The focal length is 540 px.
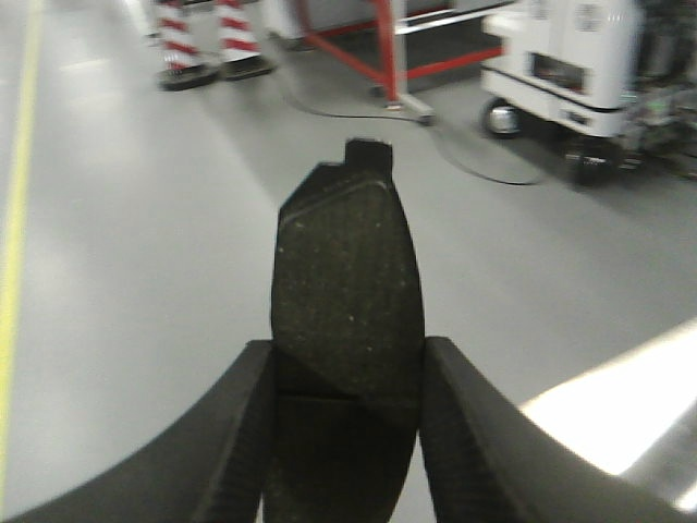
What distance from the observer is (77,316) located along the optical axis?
1.712 meters

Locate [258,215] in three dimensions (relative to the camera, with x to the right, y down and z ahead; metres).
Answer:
(-0.350, -0.115, 2.118)

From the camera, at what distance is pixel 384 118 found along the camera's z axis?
2.768 metres

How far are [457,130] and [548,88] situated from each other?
1.889ft

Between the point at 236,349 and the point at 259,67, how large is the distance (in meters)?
2.521

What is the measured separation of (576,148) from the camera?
2.030 meters

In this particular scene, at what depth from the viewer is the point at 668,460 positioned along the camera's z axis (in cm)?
36.1

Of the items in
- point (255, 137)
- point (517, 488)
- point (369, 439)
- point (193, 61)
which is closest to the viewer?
point (517, 488)

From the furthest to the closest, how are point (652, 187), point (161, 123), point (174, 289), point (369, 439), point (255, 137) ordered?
point (161, 123), point (255, 137), point (652, 187), point (174, 289), point (369, 439)

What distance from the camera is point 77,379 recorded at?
4.892 feet

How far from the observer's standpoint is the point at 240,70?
11.564 ft

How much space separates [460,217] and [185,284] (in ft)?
3.275

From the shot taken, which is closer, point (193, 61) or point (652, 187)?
point (652, 187)

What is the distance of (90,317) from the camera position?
5.579ft

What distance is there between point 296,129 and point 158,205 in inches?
33.67

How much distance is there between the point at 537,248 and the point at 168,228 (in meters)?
1.367

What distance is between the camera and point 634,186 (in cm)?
201.4

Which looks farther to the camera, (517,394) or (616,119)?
(616,119)

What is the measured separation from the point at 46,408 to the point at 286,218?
1576 mm

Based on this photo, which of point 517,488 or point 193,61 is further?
point 193,61

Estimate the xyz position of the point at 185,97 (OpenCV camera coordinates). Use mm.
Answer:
(-987, -898, 3296)

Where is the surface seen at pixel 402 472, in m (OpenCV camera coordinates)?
(0.012, 0.052, 0.123)

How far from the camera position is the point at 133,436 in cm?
132.3
